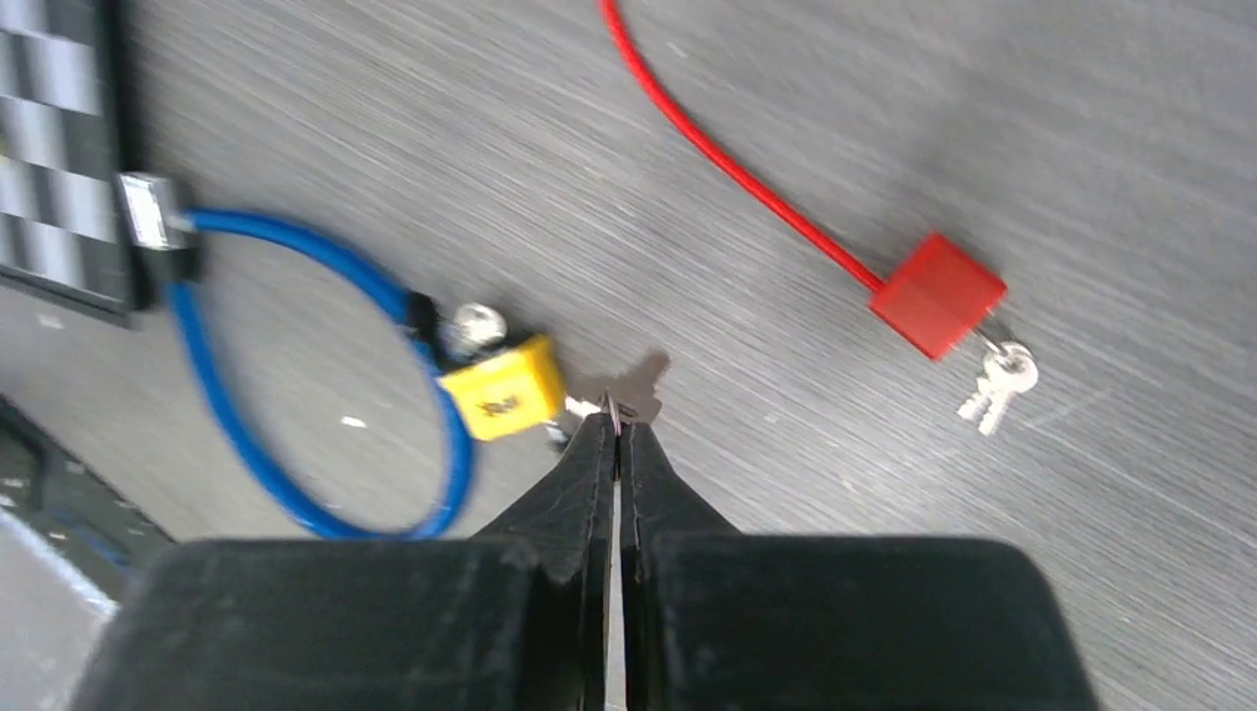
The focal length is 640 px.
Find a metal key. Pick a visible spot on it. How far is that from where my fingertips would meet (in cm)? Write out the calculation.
Where the fingertips would meet: pixel (618, 430), depth ~ 14.9 cm
Metal key: pixel (1010, 371), depth ~ 22.7 cm
Forward = object depth - fingertip depth = 22.7 - 14.9 = 7.8 cm
Right of the fingertips ~ 13.8 cm
Down from the fingertips ~ -1.2 cm
Distance = sqrt(forward**2 + right**2 + down**2) = sqrt(7.8**2 + 13.8**2 + (-1.2)**2) = 15.9 cm
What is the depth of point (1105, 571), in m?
0.233
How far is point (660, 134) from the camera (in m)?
0.255
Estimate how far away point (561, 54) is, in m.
0.262
